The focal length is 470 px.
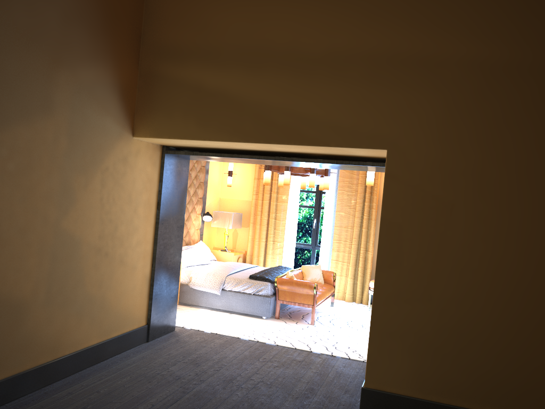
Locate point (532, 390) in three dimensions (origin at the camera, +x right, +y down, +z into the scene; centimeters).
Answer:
(198, 134, 359)

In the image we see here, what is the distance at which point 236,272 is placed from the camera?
24.4 feet

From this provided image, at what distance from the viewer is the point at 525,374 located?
3.61 meters

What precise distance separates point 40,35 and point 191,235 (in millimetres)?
5271

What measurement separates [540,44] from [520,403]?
2747 mm

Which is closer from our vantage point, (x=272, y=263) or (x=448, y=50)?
(x=448, y=50)

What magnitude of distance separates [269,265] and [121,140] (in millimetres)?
5050

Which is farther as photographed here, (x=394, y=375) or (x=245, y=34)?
(x=245, y=34)

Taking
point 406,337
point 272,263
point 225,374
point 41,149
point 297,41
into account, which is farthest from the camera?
point 272,263

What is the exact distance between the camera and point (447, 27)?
3801 mm

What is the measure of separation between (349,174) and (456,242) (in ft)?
16.4

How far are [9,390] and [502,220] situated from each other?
13.0ft

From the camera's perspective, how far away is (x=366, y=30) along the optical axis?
4003 millimetres

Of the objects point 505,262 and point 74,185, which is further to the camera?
point 74,185

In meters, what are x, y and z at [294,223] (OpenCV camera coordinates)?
(0.41, 0.17, 9.07)

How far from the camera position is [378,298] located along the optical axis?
3953mm

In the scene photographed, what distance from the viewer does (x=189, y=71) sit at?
178 inches

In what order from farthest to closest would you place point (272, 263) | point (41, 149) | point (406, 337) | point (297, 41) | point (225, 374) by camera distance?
1. point (272, 263)
2. point (225, 374)
3. point (297, 41)
4. point (406, 337)
5. point (41, 149)

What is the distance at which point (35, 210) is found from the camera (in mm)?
3627

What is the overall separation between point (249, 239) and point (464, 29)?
20.2 ft

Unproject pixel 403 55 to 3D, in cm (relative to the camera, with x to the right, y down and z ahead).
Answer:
(108, -131, 391)

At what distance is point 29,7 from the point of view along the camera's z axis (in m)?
3.40

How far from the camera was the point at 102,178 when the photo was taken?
171 inches
